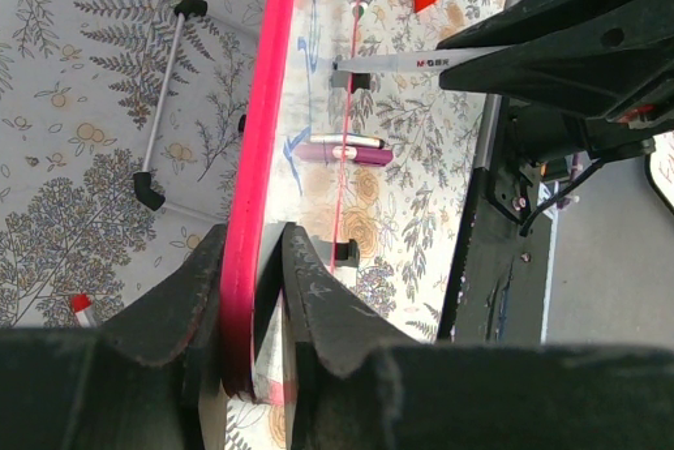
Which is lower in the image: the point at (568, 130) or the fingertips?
the fingertips

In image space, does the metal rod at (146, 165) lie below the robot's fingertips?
no

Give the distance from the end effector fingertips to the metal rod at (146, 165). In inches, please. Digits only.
8.5

